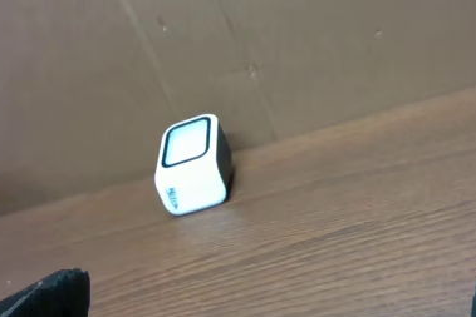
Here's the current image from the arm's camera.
Prompt: Check whether the boxy white scanner at (196, 164) sits less than 80 cm away from the jaw tips.
Response: Yes.

